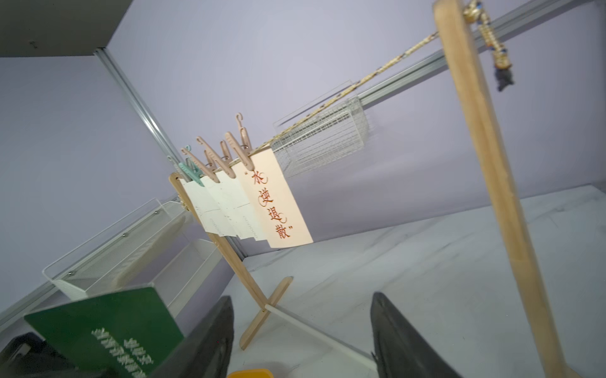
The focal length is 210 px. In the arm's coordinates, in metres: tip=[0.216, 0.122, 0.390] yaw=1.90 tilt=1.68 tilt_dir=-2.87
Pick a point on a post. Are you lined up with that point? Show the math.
Post: at (455, 34)
Where the gripper would land if lowered straight down: below the image
Offset right in the image ≈ 0.133 m
Offset up in the image ≈ 0.069 m
Image right, in the arm's axes = (cos(yaw), sin(yaw)) = (cos(1.90), sin(1.90)) = (-0.323, 0.946)
Image up, in the arm's axes = (-sin(yaw), cos(yaw)) = (-0.946, -0.323)
Move = offset right · image right + offset up · image up = 0.133 · (-0.323, 0.946) + 0.069 · (-0.946, -0.323) = (-0.108, 0.104) m
New position = tip + move = (0.216, 0.122) + (-0.108, 0.104) = (0.108, 0.226) m
Length of the move = √((-0.108)² + 0.104²) = 0.150 m
Lined up (within 0.02 m)? 0.150 ≥ 0.02, so no
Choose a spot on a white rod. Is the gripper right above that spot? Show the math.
White rod: at (367, 361)
Where the gripper would land if lowered straight down: below the image
Offset right in the image ≈ -0.062 m
Offset up in the image ≈ 0.210 m
Image right, in the arm's axes = (cos(yaw), sin(yaw)) = (cos(1.90), sin(1.90)) = (-0.323, 0.946)
Image up, in the arm's axes = (-sin(yaw), cos(yaw)) = (-0.946, -0.323)
Move = offset right · image right + offset up · image up = -0.062 · (-0.323, 0.946) + 0.210 · (-0.946, -0.323) = (-0.179, -0.126) m
New position = tip + move = (0.216, 0.122) + (-0.179, -0.126) = (0.037, -0.004) m
Length of the move = √((-0.179)² + (-0.126)²) = 0.219 m
Lined up (within 0.02 m)? 0.219 ≥ 0.02, so no
